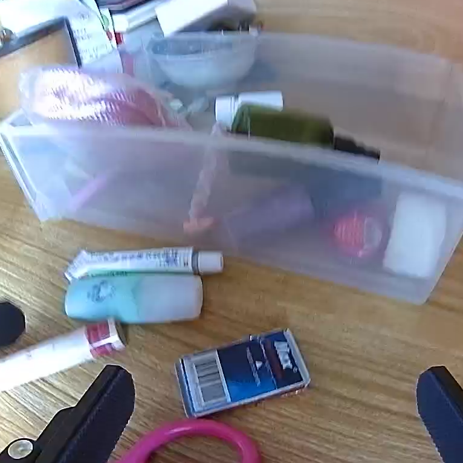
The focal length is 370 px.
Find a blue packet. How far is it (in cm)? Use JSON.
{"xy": [265, 365], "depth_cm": 14.8}
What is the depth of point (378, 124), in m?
0.262
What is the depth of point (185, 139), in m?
0.138
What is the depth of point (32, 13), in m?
0.237
